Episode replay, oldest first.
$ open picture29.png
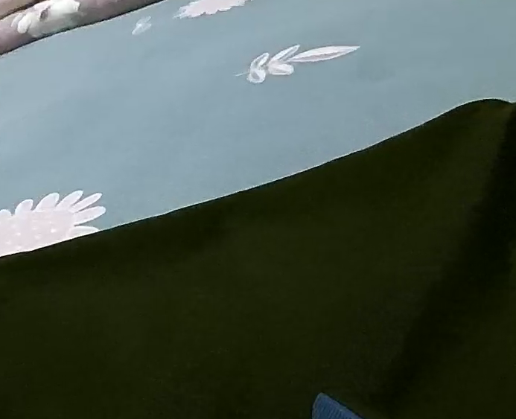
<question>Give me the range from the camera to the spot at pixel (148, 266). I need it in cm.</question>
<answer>approx. 29.7 cm</answer>
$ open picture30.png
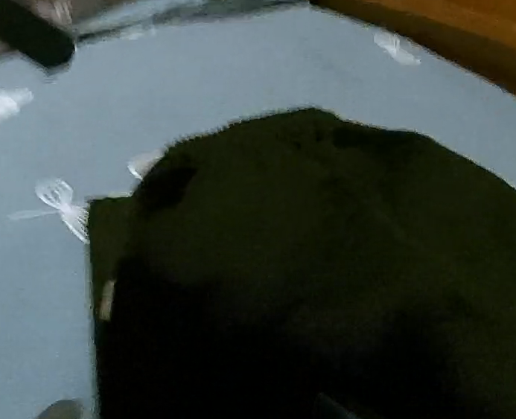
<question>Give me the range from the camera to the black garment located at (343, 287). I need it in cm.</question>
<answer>approx. 22.5 cm</answer>
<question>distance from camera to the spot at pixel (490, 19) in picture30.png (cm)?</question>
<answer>approx. 51.9 cm</answer>
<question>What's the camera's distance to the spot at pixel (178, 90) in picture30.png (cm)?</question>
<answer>approx. 58.5 cm</answer>
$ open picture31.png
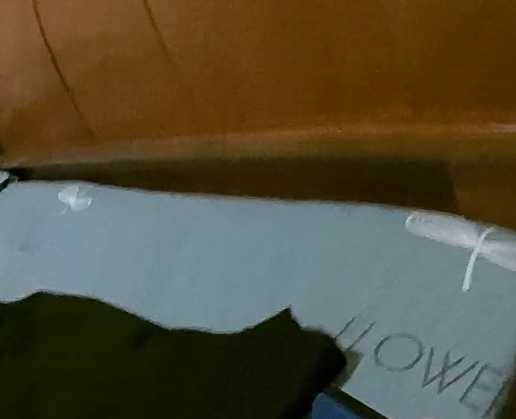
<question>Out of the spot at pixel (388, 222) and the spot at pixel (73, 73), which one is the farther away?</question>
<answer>the spot at pixel (73, 73)</answer>
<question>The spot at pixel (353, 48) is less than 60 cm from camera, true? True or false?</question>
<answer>true</answer>
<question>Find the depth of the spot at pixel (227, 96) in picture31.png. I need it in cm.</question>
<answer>approx. 50.1 cm</answer>
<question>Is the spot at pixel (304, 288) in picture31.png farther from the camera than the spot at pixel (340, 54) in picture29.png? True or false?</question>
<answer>false</answer>
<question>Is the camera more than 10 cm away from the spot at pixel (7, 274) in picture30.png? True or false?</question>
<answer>true</answer>
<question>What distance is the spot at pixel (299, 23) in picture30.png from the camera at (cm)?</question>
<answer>approx. 83.4 cm</answer>
